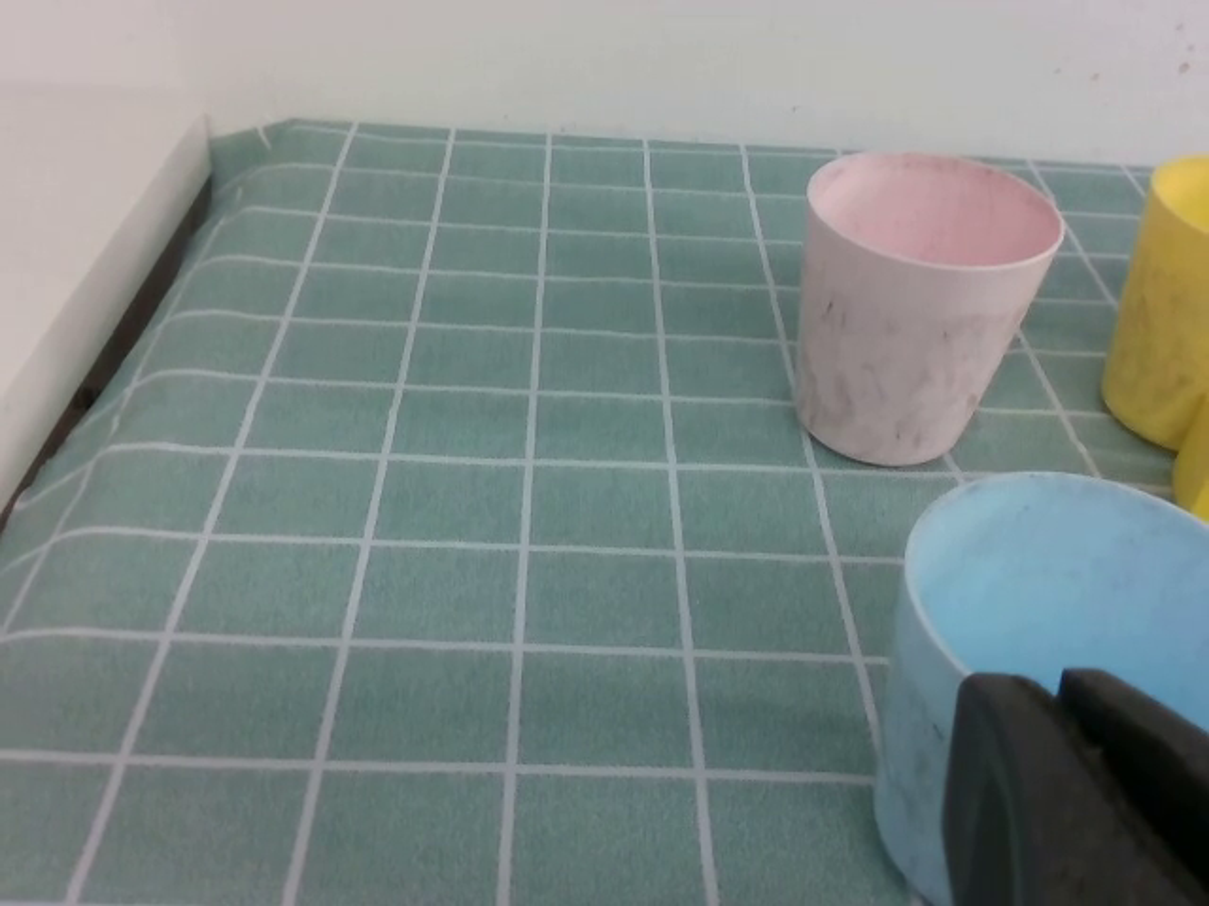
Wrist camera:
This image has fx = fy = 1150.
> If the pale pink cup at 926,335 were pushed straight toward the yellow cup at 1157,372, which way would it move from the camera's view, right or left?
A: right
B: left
A: right
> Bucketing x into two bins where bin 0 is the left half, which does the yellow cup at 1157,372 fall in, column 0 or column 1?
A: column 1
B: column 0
A: column 1
